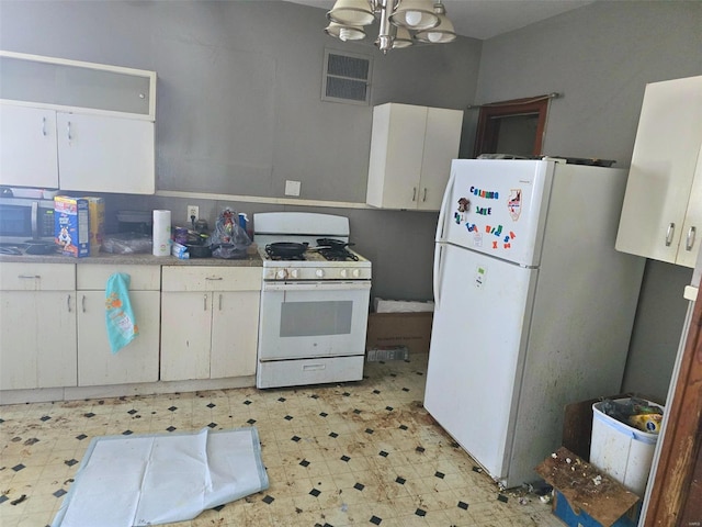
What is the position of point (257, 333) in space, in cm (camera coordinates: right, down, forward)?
(-63, 46, 315)

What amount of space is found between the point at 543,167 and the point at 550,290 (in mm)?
584

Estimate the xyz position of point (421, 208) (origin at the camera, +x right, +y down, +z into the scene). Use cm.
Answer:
(55, -43, 366)

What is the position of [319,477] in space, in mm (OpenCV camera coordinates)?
(-158, 1078, 2385)

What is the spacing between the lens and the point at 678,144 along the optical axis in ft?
6.39

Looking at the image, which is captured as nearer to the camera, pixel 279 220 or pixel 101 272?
pixel 101 272

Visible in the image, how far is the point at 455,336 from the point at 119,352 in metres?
2.03

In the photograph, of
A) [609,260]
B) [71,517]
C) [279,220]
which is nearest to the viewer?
[71,517]

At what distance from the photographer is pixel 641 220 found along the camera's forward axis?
2.11 metres

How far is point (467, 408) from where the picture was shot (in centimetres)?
262

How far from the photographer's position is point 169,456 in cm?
242

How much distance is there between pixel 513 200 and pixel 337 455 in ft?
5.34

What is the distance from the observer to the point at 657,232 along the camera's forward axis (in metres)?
2.03

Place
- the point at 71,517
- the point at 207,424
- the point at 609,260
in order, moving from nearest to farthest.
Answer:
the point at 71,517
the point at 609,260
the point at 207,424

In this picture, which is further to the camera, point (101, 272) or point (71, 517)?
point (101, 272)

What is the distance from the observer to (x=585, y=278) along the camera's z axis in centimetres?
231

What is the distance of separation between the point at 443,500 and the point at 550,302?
42.9 inches

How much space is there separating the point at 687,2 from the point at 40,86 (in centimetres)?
359

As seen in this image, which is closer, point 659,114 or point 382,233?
point 659,114

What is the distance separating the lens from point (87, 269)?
274 centimetres

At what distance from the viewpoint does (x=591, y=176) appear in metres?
2.22

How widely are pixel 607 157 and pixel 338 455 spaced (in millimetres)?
2298

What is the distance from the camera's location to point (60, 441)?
8.12 ft
